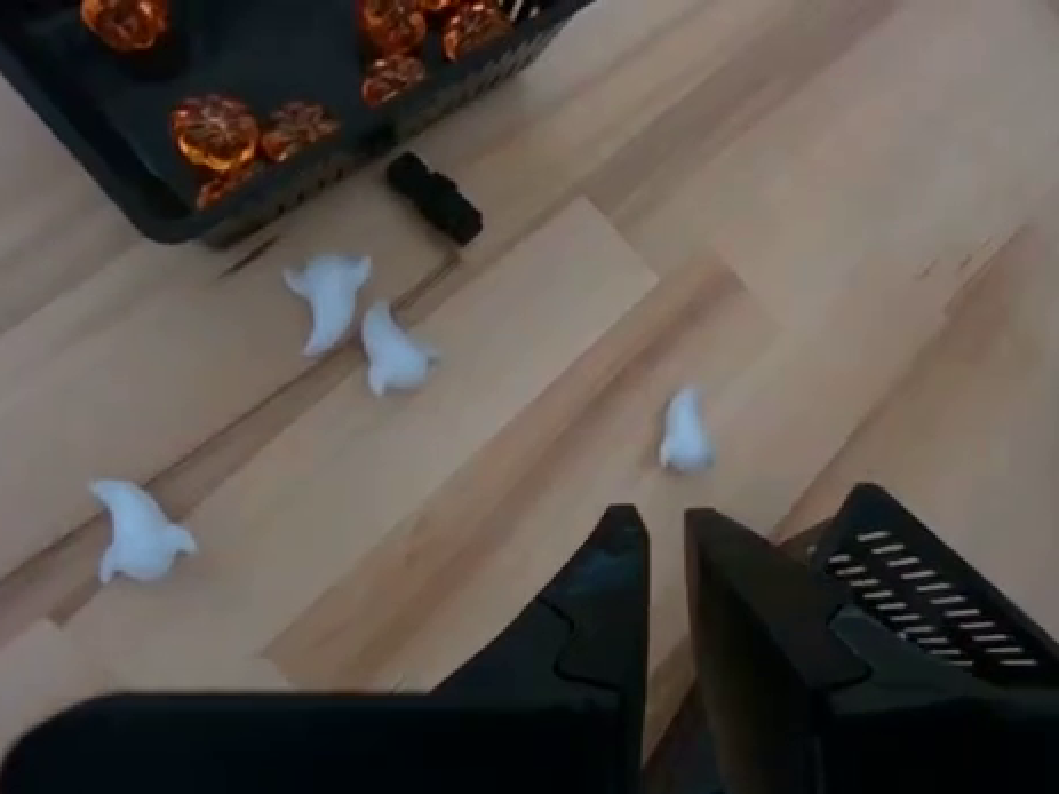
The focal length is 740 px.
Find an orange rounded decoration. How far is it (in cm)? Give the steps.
Position in the image: (211, 122)
Edges: (213, 94), (213, 170)
Size in the image = 170 - 94 = 76 px
True size ≈ 2.4 cm
Distance = focal length * true size / size in the image = 740 * 2.4 / 76 = 23.4 cm
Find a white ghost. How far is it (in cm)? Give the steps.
Position in the image: (152, 538)
Edges: (140, 488), (149, 579)
Size in the image = sqrt((149 - 140)^2 + (579 - 488)^2) = 91 px
True size ≈ 2.5 cm
Distance = focal length * true size / size in the image = 740 * 2.5 / 91 = 20.3 cm
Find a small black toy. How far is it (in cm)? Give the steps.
Position in the image: (415, 181)
Edges: (394, 160), (476, 233)
Size in the image = sqrt((476 - 394)^2 + (233 - 160)^2) = 110 px
True size ≈ 3.6 cm
Distance = focal length * true size / size in the image = 740 * 3.6 / 110 = 24.2 cm
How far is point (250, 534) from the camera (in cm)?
21.3
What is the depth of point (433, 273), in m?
0.243
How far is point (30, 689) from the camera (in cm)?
19.0
